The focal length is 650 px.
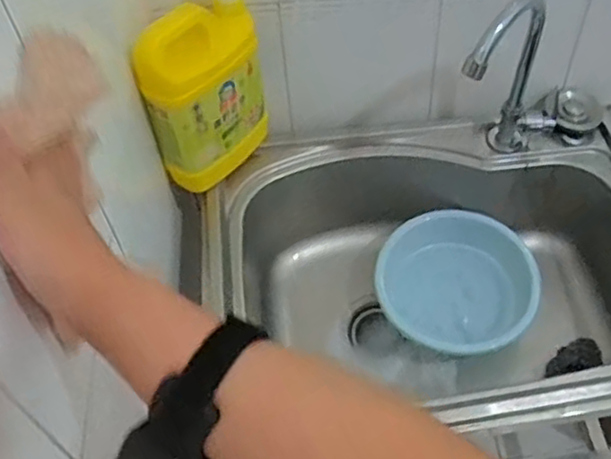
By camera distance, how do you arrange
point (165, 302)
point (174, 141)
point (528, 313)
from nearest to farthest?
point (165, 302), point (174, 141), point (528, 313)

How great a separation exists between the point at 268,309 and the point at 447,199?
11.90 inches

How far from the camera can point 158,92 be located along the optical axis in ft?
2.332

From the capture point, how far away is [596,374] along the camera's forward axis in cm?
68.6

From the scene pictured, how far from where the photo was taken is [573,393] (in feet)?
2.193

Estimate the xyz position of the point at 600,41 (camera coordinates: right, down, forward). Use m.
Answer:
(0.624, -0.398, 1.302)

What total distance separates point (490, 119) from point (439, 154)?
87 millimetres

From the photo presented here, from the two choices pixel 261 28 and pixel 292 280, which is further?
pixel 292 280

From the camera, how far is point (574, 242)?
2.995 ft

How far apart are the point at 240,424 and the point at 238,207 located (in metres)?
0.525

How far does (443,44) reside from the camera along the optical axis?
0.853m

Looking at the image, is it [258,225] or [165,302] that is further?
[258,225]

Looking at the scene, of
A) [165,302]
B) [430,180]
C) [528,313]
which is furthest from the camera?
[430,180]

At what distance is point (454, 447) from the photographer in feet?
0.989

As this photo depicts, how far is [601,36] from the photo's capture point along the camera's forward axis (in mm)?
1289

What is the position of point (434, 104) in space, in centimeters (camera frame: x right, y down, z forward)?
(18.5, -17.9, 91.7)

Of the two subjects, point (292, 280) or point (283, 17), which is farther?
point (292, 280)

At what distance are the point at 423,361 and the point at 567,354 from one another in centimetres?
19.8

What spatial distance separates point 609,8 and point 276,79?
30.12 inches

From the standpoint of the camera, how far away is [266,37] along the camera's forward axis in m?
0.819

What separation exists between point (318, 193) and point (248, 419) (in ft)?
2.131

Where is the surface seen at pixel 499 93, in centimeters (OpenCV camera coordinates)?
(25.9, -18.2, 84.5)

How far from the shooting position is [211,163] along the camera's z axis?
81.4cm
